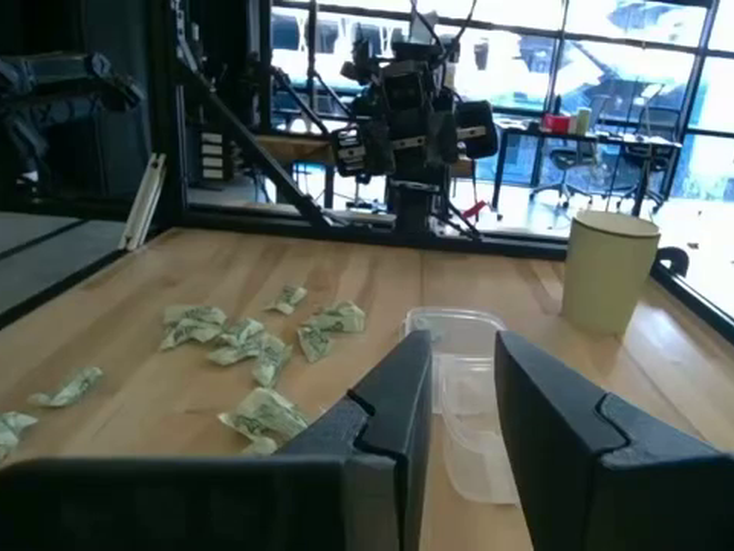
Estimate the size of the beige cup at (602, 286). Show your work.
Real span ≈ 13.4 cm
Edges: (593, 331), (619, 215)
Span in pixels = √((619 − 593)² + (331 − 215)²) = 119 px
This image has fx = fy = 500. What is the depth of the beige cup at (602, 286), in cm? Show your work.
Depth = focal length × real span ÷ span in pixels = 500 × 13.4 ÷ 119 = 56.3 cm
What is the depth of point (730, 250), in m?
3.785
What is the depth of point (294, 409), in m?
0.357
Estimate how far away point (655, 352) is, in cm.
51.7
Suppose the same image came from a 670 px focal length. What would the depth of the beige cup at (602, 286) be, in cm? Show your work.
Depth = focal length × real span ÷ span in pixels = 670 × 13.4 ÷ 119 = 75.4 cm
